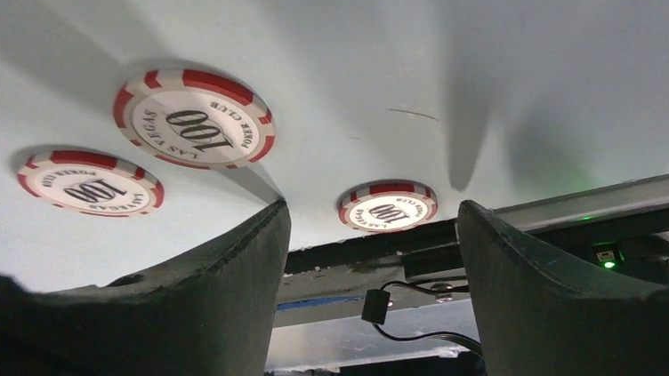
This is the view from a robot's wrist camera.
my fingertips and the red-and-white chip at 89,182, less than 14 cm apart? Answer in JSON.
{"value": true}
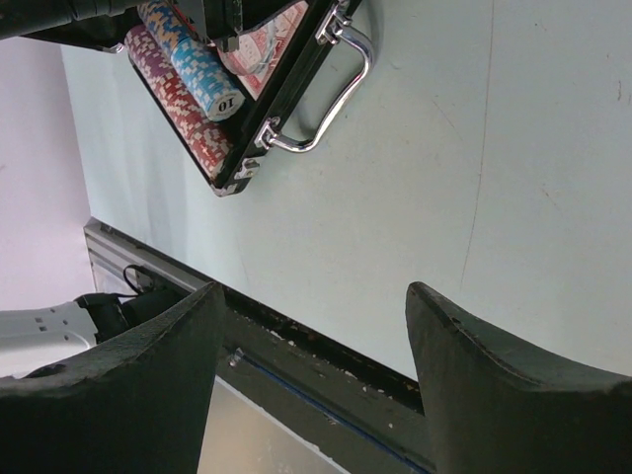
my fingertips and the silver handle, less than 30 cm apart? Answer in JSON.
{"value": true}
